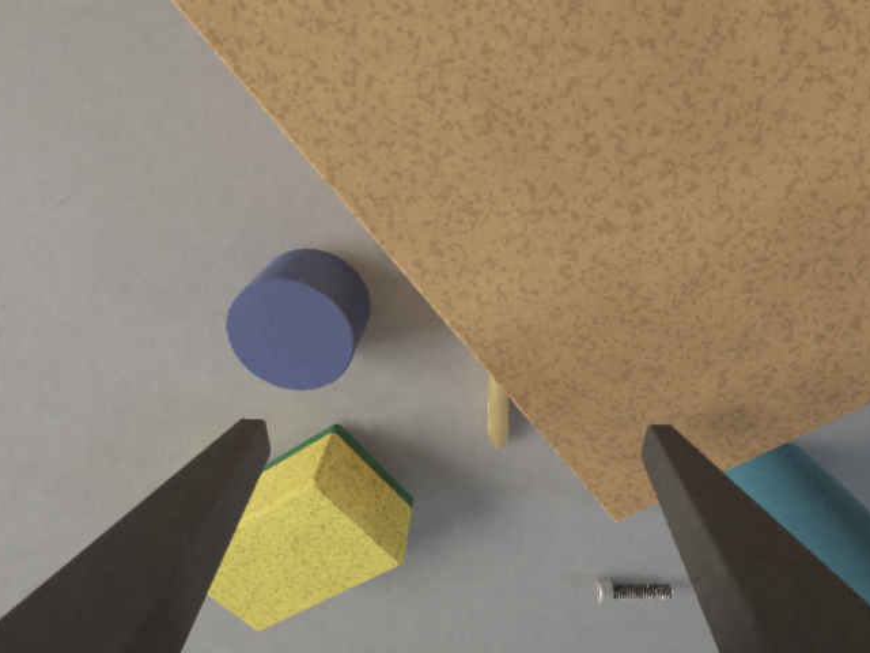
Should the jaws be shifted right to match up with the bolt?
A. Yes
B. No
A
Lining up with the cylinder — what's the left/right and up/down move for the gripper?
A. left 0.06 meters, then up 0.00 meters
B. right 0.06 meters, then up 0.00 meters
A
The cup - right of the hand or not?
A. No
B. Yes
B
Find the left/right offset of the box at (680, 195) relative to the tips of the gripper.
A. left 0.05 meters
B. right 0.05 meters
B
